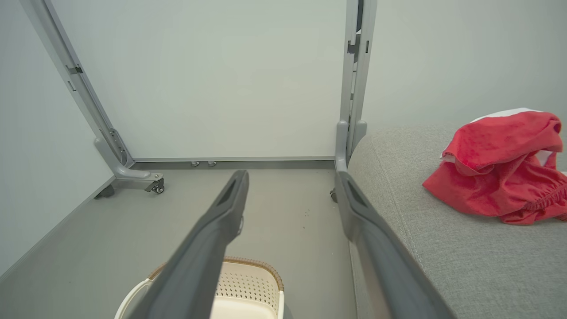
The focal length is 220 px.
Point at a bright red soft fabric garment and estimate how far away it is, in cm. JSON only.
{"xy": [497, 178], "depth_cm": 25.1}
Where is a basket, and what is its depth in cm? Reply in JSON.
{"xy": [249, 295], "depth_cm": 51.2}
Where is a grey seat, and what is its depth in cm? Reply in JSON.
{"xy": [493, 262], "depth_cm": 22.4}
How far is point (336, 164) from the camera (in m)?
0.854
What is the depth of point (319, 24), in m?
0.644
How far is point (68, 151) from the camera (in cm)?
71.5
